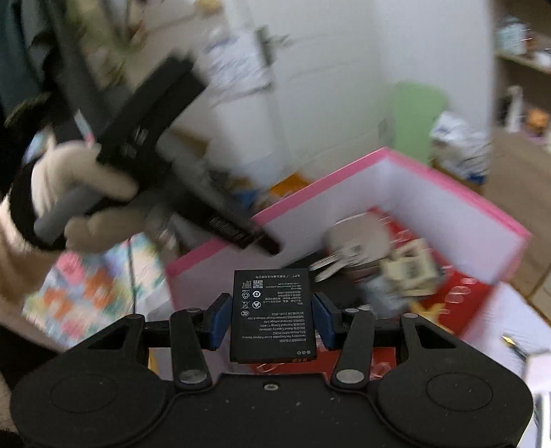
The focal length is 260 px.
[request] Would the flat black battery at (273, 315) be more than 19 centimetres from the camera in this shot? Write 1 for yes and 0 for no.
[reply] 0
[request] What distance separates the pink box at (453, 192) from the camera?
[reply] approx. 23.8 centimetres
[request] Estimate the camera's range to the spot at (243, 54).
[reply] approx. 104.9 centimetres
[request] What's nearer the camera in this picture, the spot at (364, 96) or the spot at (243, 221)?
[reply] the spot at (243, 221)
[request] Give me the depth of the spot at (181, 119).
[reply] approx. 109.4 centimetres
